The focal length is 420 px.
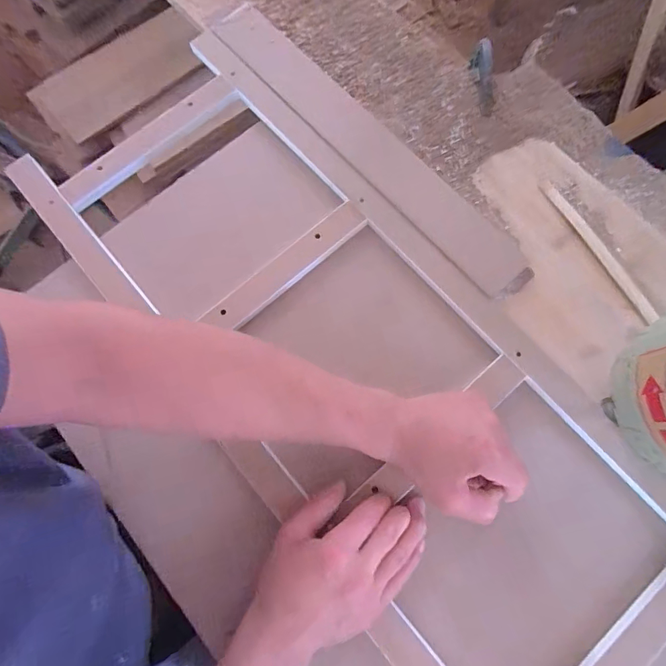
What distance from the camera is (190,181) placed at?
48.4cm

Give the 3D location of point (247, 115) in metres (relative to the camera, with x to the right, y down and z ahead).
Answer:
(-0.097, -0.249, 0.492)

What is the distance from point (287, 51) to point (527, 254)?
0.38 meters

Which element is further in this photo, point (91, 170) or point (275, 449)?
point (91, 170)

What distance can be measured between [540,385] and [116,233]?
1.569 feet

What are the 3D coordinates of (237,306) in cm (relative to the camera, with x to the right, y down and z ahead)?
(-9.7, -2.6, 43.4)

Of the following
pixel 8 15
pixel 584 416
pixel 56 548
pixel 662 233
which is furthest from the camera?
pixel 8 15

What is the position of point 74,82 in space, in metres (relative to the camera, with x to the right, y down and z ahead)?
(-0.610, -0.592, 1.034)

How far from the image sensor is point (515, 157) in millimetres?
470

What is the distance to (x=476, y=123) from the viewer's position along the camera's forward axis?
472 mm

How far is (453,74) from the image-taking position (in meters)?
0.48

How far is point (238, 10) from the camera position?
544 millimetres

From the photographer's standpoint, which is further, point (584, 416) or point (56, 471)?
point (584, 416)

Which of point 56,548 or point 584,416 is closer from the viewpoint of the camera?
point 56,548

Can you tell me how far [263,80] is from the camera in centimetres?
51.4

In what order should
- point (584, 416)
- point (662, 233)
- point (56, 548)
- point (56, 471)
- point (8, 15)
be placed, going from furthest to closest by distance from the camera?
point (8, 15) > point (662, 233) > point (584, 416) > point (56, 471) > point (56, 548)

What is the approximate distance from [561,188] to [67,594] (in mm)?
559

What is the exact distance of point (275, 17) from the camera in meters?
0.55

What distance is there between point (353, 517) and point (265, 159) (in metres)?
0.38

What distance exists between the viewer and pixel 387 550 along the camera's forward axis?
338mm

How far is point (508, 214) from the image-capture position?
0.46m

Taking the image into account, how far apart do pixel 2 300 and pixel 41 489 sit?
0.13 m
